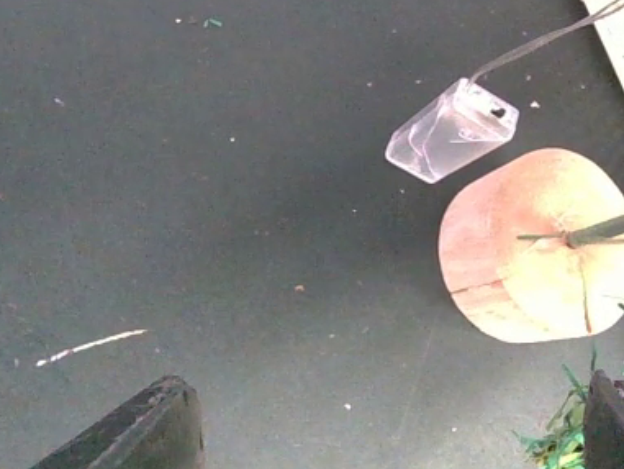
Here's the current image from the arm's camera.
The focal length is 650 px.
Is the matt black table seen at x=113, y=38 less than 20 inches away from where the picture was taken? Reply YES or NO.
YES
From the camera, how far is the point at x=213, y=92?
I'd say 12.5 inches.
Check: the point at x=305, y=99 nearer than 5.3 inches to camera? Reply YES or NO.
NO
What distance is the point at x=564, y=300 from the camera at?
It's 11.6 inches away.
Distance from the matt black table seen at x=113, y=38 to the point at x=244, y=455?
I'd say 7.8 inches.
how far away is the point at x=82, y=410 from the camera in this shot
Looks like 10.8 inches.
